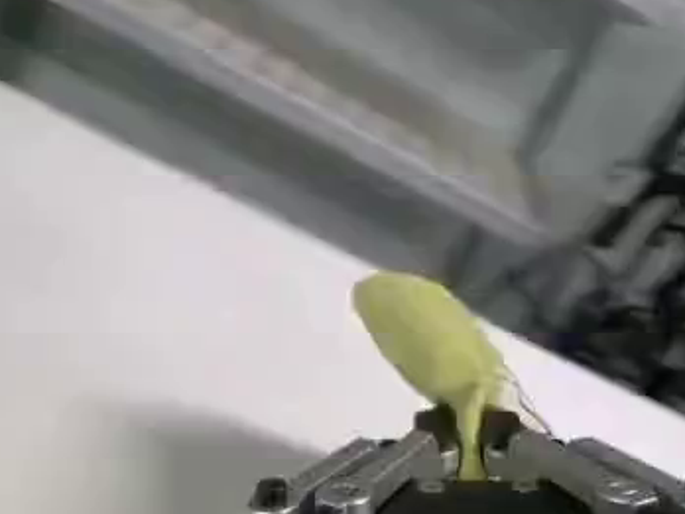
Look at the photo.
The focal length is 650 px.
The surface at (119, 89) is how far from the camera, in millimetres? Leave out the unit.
1292
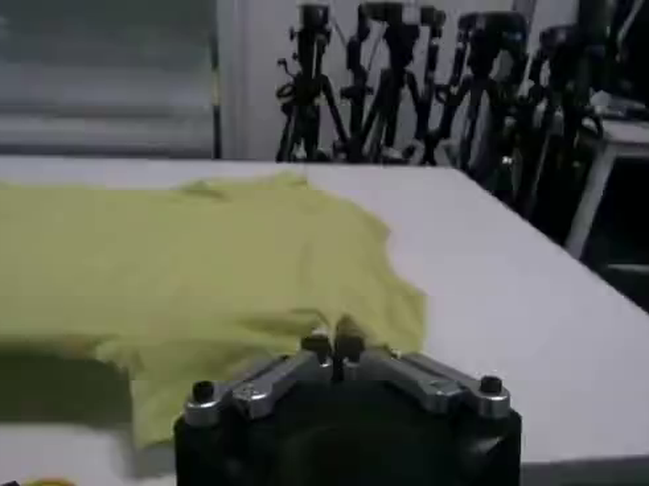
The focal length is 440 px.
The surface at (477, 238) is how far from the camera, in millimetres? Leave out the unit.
539
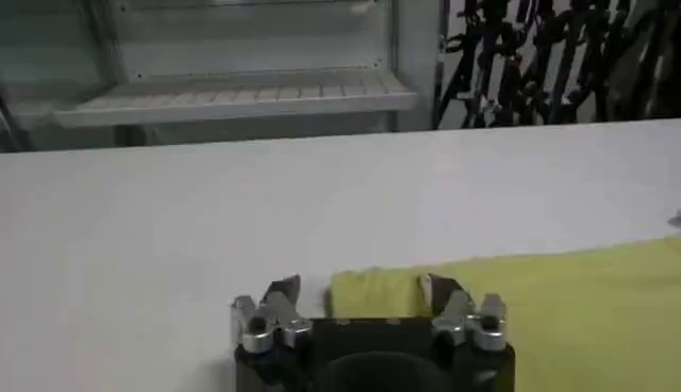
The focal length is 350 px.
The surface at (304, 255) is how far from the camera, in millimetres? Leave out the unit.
262
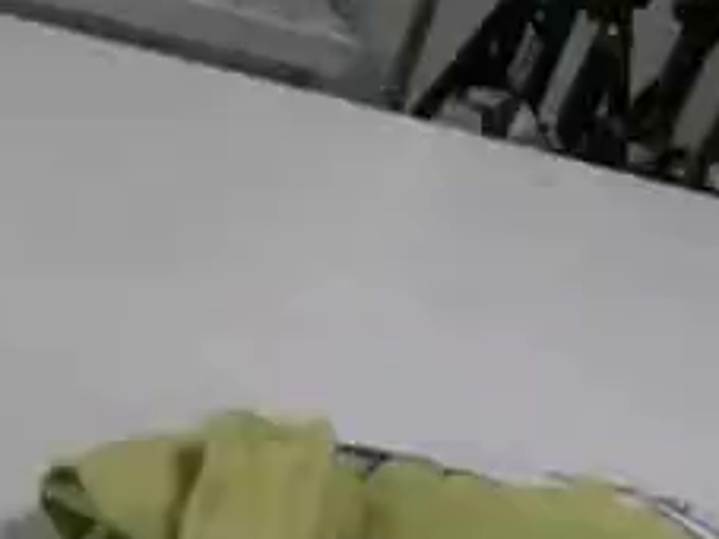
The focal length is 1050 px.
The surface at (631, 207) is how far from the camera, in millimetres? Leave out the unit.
521
